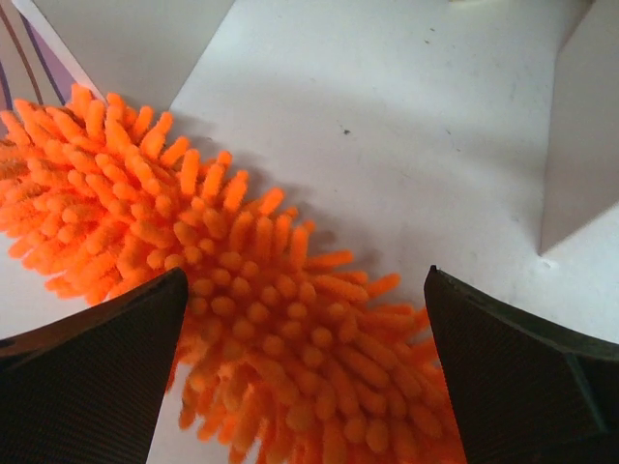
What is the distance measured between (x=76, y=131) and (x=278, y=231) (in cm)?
10.7

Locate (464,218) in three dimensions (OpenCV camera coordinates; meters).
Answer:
(0.084, -0.007, 0.206)

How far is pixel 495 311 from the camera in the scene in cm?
9.8

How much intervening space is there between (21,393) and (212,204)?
11.3 centimetres

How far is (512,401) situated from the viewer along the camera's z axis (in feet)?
0.280

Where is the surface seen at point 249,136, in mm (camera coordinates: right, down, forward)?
(-37, -59, 235)

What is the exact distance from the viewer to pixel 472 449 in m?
0.106

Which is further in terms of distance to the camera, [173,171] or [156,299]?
[173,171]

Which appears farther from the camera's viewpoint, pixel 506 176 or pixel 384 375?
pixel 506 176

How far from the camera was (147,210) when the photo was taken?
0.160 metres

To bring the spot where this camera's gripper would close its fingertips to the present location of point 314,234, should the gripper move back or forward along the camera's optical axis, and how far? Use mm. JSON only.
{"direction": "forward", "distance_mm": 56}

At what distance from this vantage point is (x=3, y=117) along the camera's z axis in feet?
0.636

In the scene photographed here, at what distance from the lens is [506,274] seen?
0.192 m

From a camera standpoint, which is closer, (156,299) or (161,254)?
(156,299)

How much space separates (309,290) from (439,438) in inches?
2.73

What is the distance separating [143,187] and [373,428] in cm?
13.5

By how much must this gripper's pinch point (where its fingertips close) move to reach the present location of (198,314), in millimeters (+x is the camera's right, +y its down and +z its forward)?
(-41, 14, -4)

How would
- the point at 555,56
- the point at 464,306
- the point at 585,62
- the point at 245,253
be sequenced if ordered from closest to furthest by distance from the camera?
1. the point at 464,306
2. the point at 245,253
3. the point at 585,62
4. the point at 555,56

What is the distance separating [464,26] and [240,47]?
0.526 ft

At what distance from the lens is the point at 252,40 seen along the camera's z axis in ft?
0.887

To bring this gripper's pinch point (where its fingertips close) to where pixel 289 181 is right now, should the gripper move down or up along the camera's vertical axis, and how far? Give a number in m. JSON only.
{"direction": "up", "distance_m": 0.047}

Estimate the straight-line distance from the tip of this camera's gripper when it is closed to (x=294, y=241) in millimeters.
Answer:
24

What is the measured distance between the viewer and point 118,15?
0.614ft

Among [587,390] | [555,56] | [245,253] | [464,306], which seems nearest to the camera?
[587,390]

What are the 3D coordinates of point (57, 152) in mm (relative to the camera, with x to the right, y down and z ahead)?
(-114, -36, 170)

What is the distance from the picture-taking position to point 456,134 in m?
0.229
